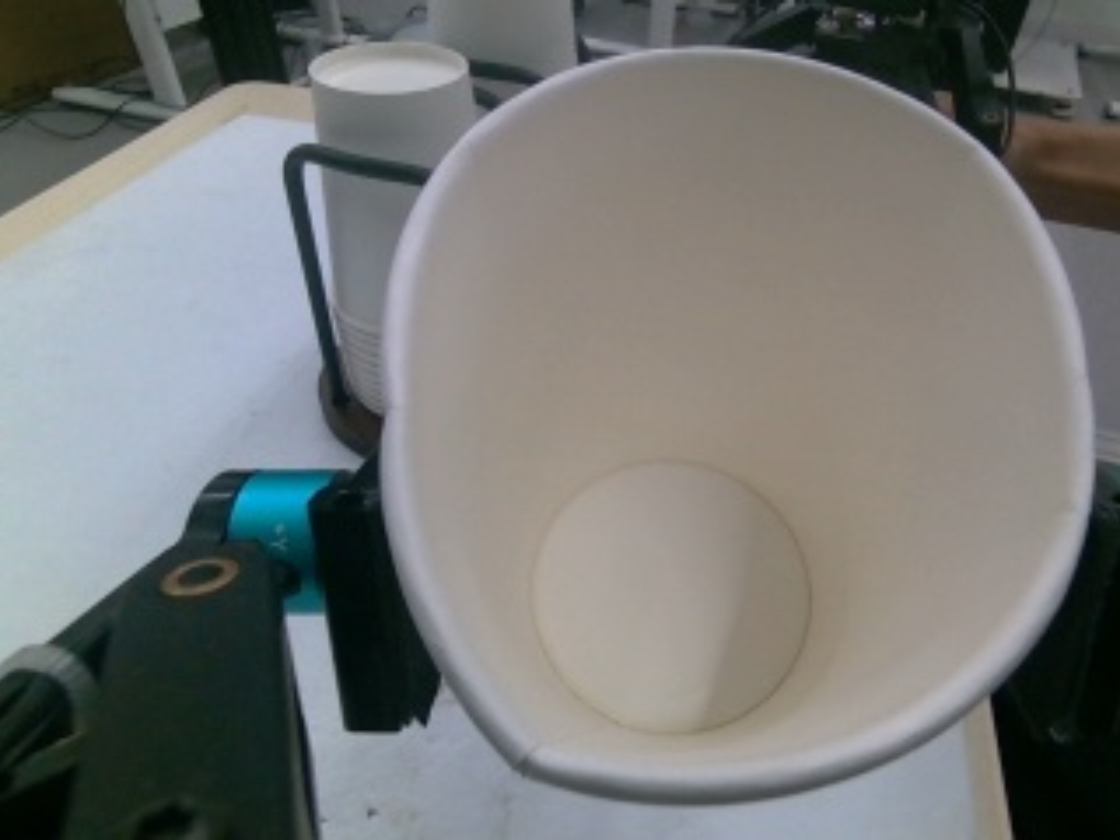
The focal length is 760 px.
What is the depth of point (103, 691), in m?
0.055
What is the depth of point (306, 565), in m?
0.081
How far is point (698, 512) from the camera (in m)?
0.147
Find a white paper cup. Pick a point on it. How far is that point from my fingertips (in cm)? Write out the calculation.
Where the fingertips would meet: pixel (702, 462), depth ≈ 11.2 cm
White paper cup: pixel (740, 460), depth ≈ 14.0 cm
Forward = object depth - fingertip depth = 14.0 - 11.2 = 2.8 cm
Right of the fingertips ≈ 1.0 cm
Down from the fingertips ≈ 0.1 cm
Total distance = √(forward² + right² + down²) = √(2.8² + 1.0² + 0.1²) = 3.0 cm
